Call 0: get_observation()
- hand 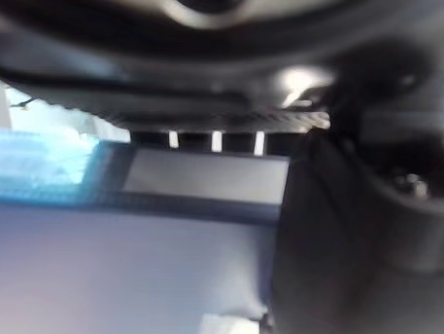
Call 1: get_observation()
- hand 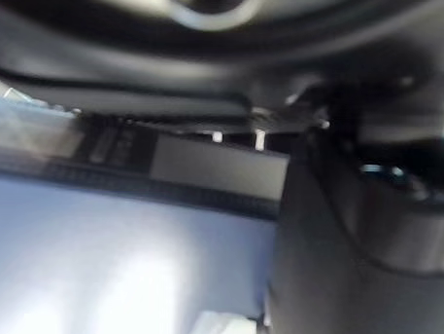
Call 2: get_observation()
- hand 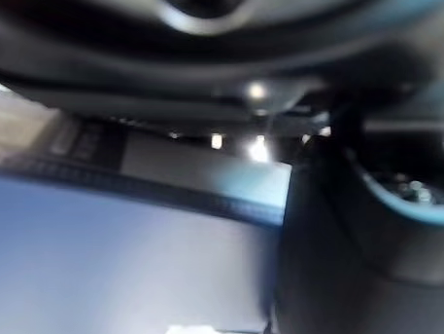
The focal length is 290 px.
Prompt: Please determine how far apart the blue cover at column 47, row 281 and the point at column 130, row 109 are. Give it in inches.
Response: About 2.3 in apart.

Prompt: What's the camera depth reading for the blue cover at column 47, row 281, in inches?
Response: 3.2 in from the camera.

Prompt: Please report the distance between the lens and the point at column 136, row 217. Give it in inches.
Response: About 2.9 in from the camera.

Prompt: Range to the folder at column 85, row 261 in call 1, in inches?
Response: Estimated at 3.1 in.

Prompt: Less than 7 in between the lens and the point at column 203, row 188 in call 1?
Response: yes

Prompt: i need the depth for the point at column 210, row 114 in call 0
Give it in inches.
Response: I'd estimate 2.5 in.

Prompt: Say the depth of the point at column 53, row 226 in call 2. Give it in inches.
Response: It's roughly 2.9 in from the lens.

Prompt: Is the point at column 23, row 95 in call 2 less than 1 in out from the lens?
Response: no

